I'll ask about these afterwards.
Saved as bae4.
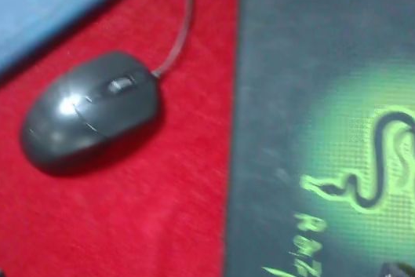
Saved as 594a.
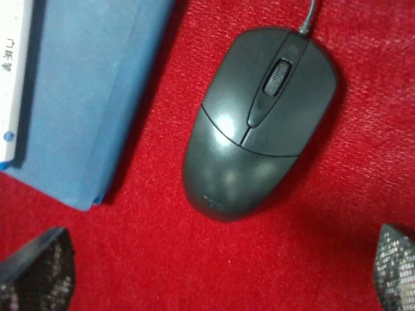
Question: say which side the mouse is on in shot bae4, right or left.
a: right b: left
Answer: b

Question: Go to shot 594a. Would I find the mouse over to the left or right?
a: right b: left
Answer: a

